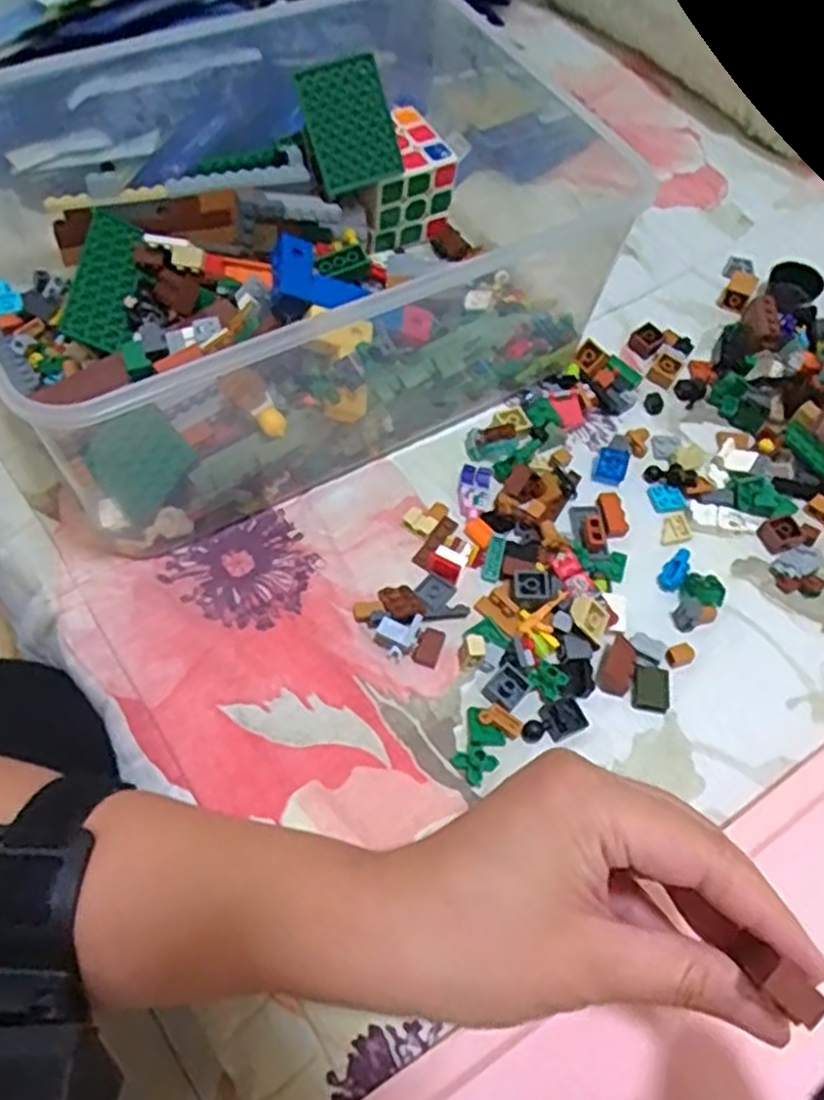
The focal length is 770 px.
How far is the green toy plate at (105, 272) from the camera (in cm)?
41.6
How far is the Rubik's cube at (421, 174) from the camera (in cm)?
49.1
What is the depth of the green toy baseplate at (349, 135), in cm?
44.1
